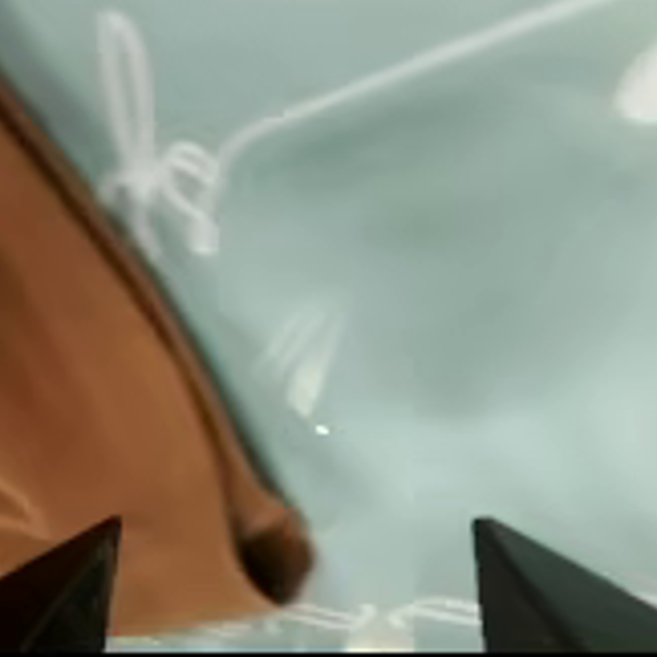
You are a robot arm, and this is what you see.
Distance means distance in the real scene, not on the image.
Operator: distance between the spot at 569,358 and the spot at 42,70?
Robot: 4.6 in
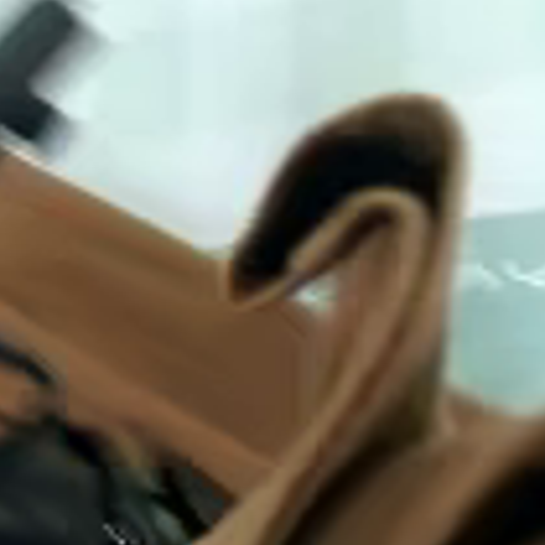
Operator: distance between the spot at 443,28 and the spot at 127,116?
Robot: 4.6 in
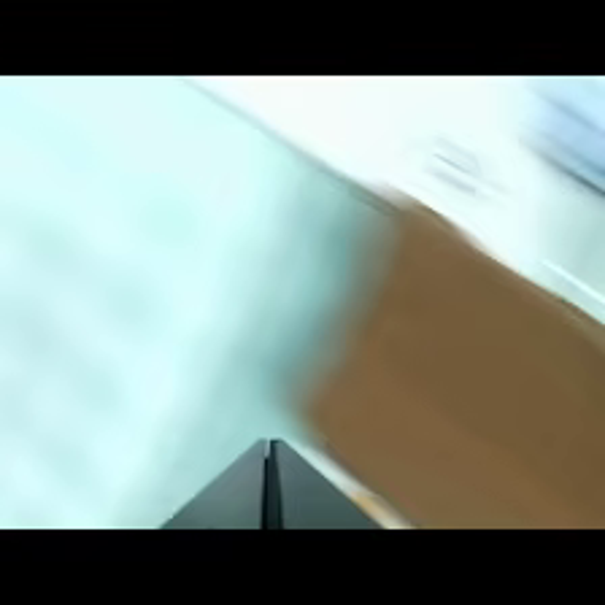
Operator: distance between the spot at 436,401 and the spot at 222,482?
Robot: 9.8 in
